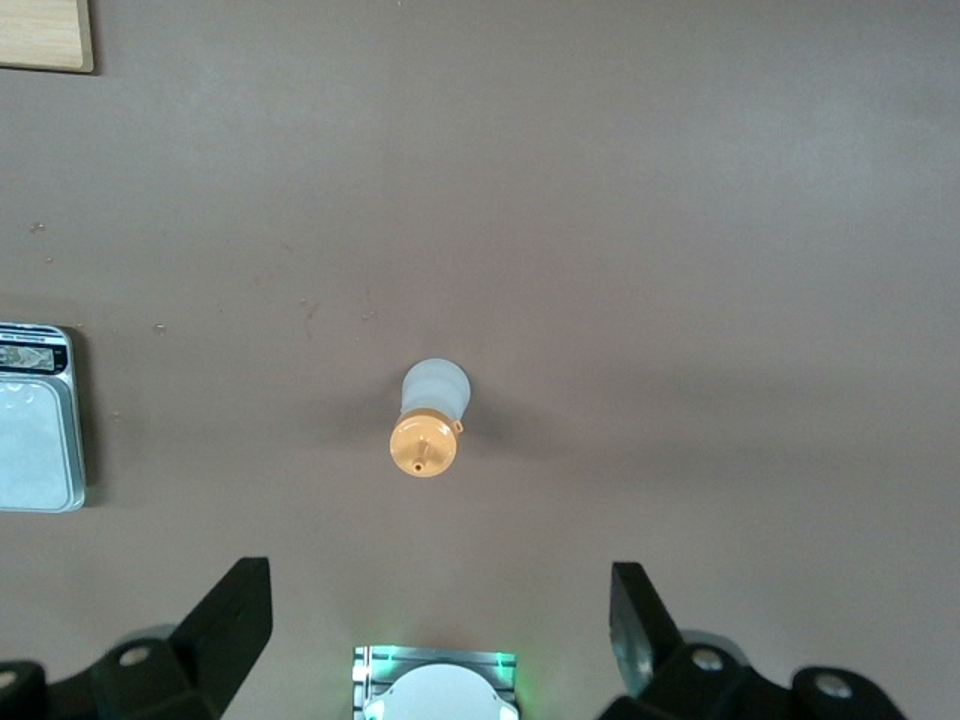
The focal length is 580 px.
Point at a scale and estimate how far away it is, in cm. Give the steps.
Location: (41, 450)
Opposite edges: (42, 326), (42, 512)
Apparent size = 512 - 326 = 186 px
True size ~ 19.6 cm
Distance from the camera = focal length * true size / apparent size = 580 * 19.6 / 186 = 61.1 cm
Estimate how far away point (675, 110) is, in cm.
54.9
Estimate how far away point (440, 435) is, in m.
0.458
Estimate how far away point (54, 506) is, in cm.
60.3
